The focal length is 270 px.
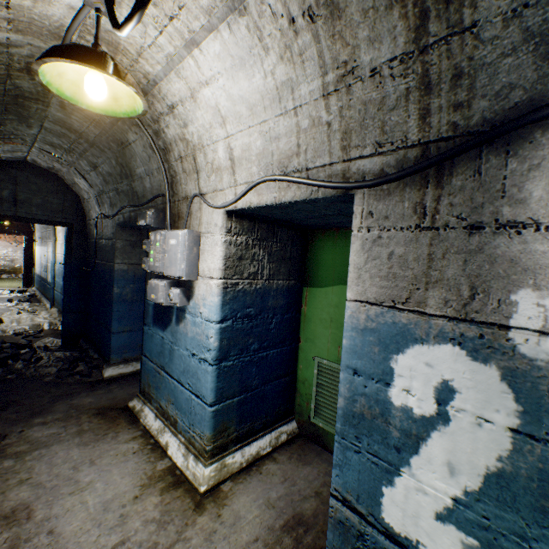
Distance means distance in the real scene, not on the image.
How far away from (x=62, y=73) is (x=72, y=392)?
3.46 meters

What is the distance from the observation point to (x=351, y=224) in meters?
2.28

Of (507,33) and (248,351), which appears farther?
(248,351)

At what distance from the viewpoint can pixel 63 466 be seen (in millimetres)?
2217

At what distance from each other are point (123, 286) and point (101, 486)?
2.50 metres

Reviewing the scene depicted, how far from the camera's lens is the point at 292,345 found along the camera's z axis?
2.80 metres

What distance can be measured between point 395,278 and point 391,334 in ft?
0.79

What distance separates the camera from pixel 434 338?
3.49ft

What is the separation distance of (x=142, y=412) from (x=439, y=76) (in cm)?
352

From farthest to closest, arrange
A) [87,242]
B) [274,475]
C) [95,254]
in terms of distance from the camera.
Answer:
[87,242]
[95,254]
[274,475]

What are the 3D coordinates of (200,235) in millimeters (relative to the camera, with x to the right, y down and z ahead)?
(-612, -322, 2266)

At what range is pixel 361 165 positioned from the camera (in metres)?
1.28

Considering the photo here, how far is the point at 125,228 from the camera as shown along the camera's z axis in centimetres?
388

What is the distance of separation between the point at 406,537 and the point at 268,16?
7.67 feet

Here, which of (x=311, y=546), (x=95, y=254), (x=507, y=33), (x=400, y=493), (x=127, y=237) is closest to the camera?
(x=507, y=33)

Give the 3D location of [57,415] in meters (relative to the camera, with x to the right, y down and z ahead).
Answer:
(-2.28, 1.48, 2.88)

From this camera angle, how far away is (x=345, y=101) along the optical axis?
1.27 m

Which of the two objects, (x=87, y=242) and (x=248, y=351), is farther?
(x=87, y=242)

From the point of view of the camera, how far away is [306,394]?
2.78 meters

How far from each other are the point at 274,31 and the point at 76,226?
16.3 feet

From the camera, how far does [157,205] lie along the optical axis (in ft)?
9.34

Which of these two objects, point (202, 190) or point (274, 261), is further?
point (274, 261)

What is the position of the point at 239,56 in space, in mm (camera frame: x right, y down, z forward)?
(-187, -1178, 1481)
